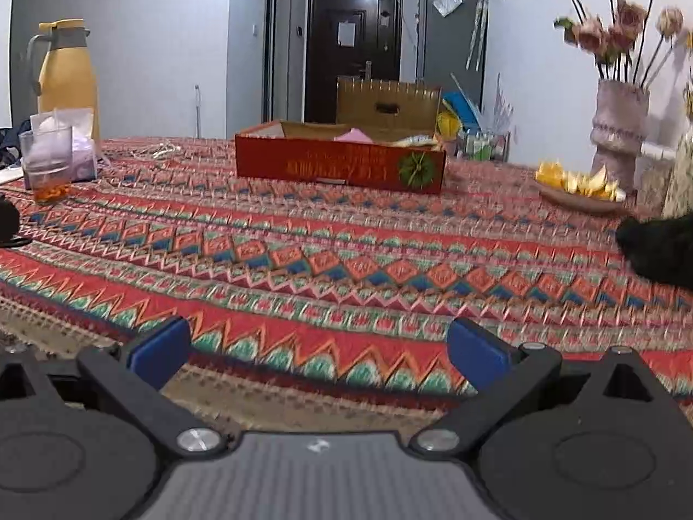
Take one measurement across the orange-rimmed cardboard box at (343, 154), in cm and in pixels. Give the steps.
True span ~ 32.4 cm
Edges: (235, 146), (445, 163)
Apparent span = sqrt((445 - 235)**2 + (163 - 146)**2) = 211 px
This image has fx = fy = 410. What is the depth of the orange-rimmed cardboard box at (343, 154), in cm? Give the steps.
Distance from the camera = focal length * true span / apparent span = 410 * 32.4 / 211 = 63.0 cm
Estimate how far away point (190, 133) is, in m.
3.143
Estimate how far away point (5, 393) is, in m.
0.062
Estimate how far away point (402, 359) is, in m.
0.240
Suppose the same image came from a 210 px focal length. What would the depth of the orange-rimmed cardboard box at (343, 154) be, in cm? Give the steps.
Distance from the camera = focal length * true span / apparent span = 210 * 32.4 / 211 = 32.2 cm
